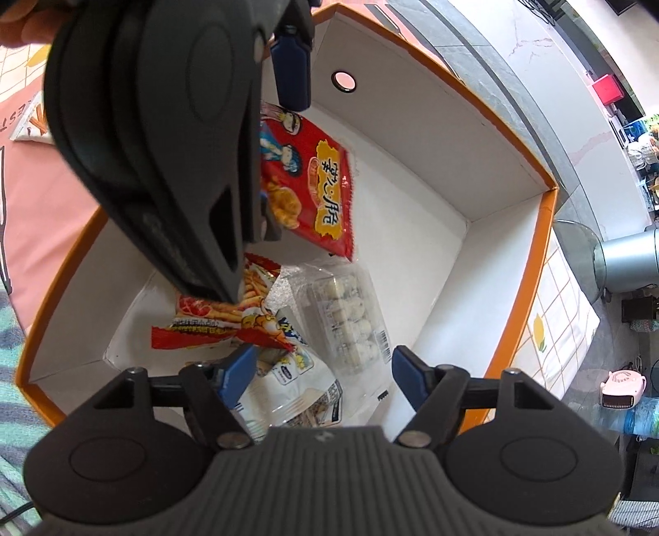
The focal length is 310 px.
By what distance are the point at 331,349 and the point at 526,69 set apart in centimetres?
155.7

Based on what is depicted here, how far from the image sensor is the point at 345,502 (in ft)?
0.12

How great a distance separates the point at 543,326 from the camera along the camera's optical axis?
30.8 centimetres

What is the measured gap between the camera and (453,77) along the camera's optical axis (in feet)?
0.53

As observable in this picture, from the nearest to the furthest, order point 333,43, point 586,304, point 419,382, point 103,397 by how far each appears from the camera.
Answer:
point 103,397 < point 419,382 < point 333,43 < point 586,304

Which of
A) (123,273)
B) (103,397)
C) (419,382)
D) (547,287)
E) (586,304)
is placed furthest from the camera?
(586,304)

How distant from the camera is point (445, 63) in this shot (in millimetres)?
322

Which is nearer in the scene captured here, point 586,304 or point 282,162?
point 282,162

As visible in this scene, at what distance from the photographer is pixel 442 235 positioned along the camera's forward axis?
0.899 ft

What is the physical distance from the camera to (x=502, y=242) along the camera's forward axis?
0.708 feet

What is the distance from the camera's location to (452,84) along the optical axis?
166 mm

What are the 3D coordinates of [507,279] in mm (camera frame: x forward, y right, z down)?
(188, 126, 2)

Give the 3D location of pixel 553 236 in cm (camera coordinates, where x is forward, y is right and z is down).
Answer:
(33.4, 31.1, -5.5)

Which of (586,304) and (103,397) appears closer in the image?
(103,397)

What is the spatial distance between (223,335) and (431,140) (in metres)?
0.21

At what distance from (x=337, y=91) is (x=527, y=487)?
276mm

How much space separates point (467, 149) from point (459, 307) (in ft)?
0.41

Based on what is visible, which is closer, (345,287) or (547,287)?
(345,287)

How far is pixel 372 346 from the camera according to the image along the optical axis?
21.0 centimetres

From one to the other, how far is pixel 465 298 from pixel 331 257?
0.364 feet

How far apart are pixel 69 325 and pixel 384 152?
0.912 ft

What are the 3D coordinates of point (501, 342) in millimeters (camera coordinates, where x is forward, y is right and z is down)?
(161, 106, 39)

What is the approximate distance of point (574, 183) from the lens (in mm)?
1023
